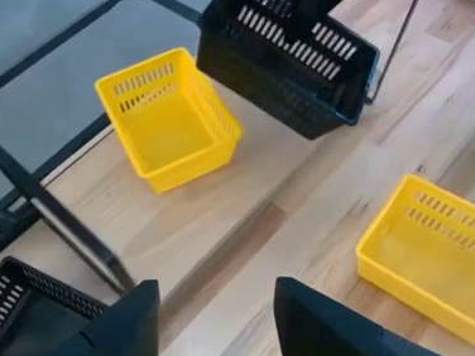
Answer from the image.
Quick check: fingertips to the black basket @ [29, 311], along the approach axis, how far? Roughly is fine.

30 cm

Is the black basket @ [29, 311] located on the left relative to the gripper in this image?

yep

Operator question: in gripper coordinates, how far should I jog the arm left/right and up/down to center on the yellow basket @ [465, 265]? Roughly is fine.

29 cm right; 13 cm down

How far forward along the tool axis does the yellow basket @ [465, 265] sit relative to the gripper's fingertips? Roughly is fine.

29 cm

